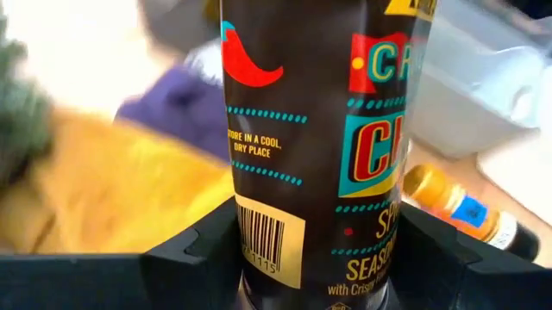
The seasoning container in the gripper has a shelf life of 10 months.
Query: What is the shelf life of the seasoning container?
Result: 10 months
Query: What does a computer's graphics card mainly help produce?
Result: Images on the screen
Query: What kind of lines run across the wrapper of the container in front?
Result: Dotted teal lines
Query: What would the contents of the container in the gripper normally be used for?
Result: Seasoning food
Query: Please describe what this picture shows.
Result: A dark seasoning container with colorful lettering is held up close between black gripper fingers, with a blurry yellow cloth, a purple item, a pale bin and a small orange bottle behind it.
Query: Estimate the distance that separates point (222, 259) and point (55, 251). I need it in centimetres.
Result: They're about 14.5 cm apart.
